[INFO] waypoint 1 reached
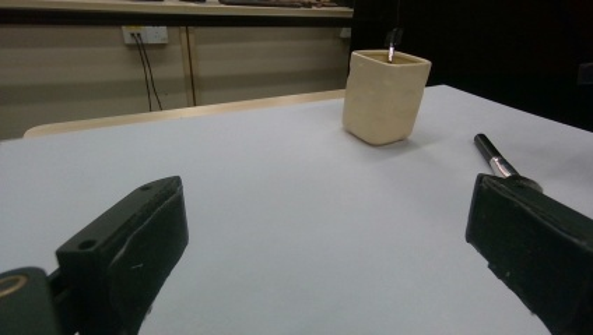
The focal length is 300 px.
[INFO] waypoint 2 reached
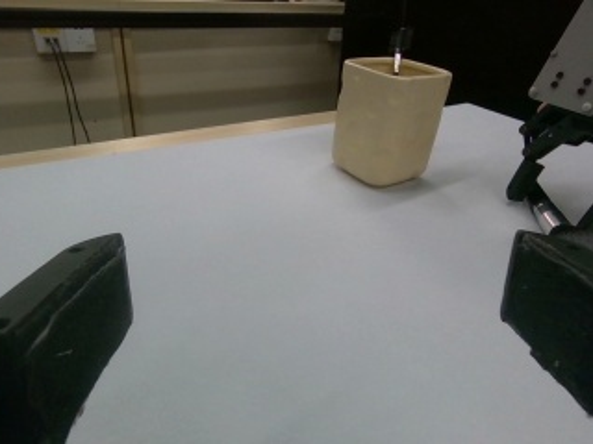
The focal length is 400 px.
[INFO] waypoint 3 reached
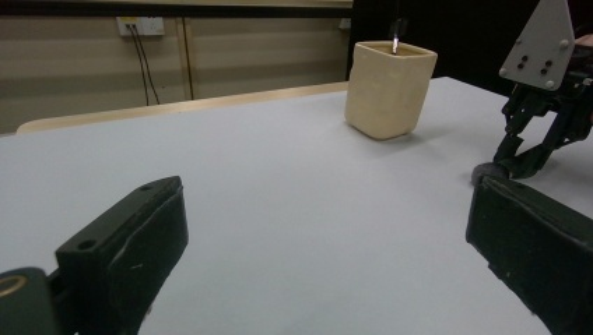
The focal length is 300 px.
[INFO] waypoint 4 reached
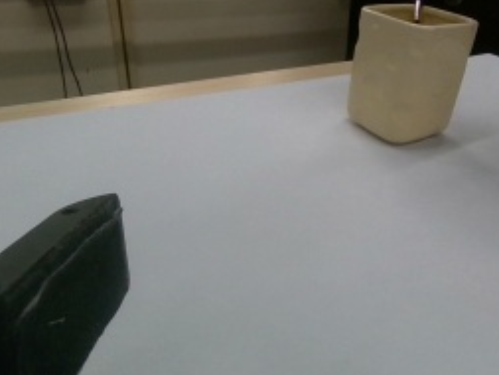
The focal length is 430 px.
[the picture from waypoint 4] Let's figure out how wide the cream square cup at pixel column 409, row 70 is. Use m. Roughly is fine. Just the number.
0.10
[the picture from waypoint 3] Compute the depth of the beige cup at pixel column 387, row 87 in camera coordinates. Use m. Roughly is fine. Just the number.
0.35
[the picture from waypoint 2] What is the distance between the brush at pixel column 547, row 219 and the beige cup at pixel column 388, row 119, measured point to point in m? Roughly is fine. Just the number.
0.16
